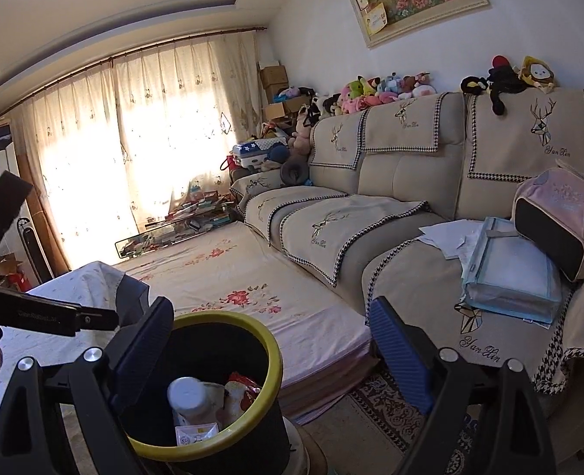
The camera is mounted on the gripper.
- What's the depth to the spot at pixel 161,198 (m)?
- 2.63 m
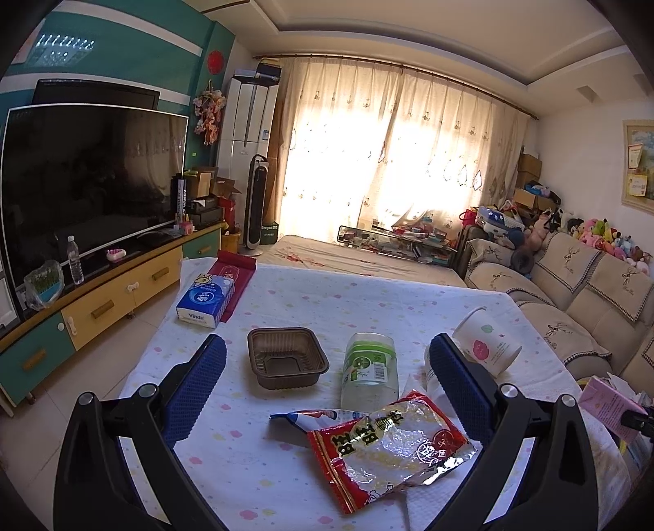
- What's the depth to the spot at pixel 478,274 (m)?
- 1.79 m
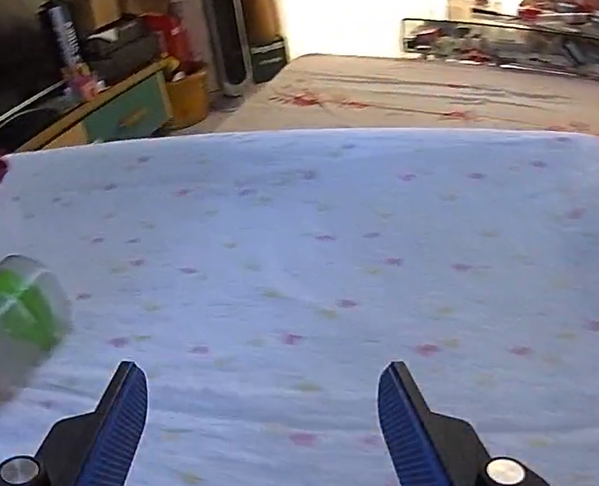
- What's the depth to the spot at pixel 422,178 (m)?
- 0.35 m
